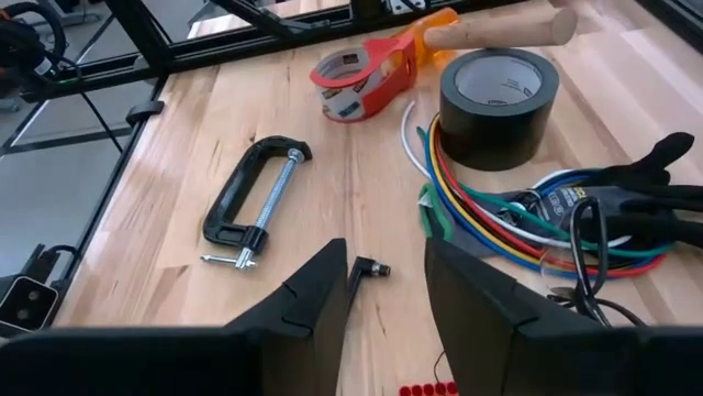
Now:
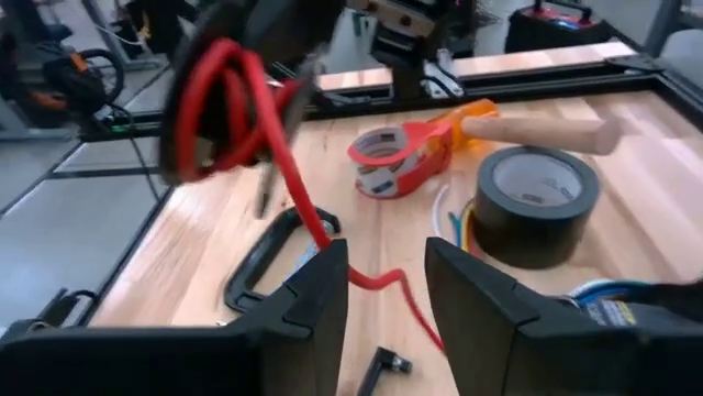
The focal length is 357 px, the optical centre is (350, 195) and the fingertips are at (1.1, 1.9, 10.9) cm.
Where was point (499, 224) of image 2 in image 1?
[463, 129]
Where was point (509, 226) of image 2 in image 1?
[472, 129]
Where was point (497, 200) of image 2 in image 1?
[459, 105]
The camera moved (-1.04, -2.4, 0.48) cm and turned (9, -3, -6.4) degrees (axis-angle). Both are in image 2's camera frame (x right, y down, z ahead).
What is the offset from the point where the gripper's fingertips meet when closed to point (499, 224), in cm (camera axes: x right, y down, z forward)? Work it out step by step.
In image 1: (463, 129)
Lens distortion: small
Without the rotation = (463, 129) rotated by (-9, 3, 6.4) degrees = (486, 199)
Shift in y = 199 - 224 = -25 px
Pixels from centre = 199 - 195 = 4 px
Depth = (focal length × move down - pixels from centre × move ahead) / shift = (357 × (-2.4) - 4 × 0.48) / (-25) = (-856.8 - 1.92) / (-25) = -858.72 / (-25) = 34.3 cm
Right of the camera = (x - centre x) × depth / focal length = (499 - 350) × 34.3 / 357 = 14.3 cm
Down from the camera = (y - centre y) × depth / focal length = (224 - 195) × 34.3 / 357 = 2.8 cm
From the fingertips = (right, down, depth) - fingertips = (14.3, 2.8, 34.3) - (1.1, 1.9, 10.9) = (13.2, 0.9, 23.4) cm
Between the fingers? no
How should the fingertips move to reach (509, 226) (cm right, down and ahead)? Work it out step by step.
In image 1: (472, 129)
Lens distortion: small
Without the rotation = (472, 129) rotated by (-9, 3, 6.4) degrees = (495, 200)
Shift in y = 200 - 226 = -26 px
Pixels from centre = 200 - 195 = 5 px
Depth = (focal length × move down - pixels from centre × move ahead) / shift = (357 × (-2.4) - 5 × 0.48) / (-26) = (-856.8 - 2.4) / (-26) = -859.2 / (-26) = 33.0 cm
Right of the camera = (x - centre x) × depth / focal length = (509 - 350) × 33.0 / 357 = 14.7 cm
Down from the camera = (y - centre y) × depth / focal length = (226 - 195) × 33.0 / 357 = 2.9 cm
From the fingertips = (right, down, depth) - fingertips = (14.7, 2.9, 33.0) - (1.1, 1.9, 10.9) = (13.6, 1.0, 22.1) cm
Between the fingers? no
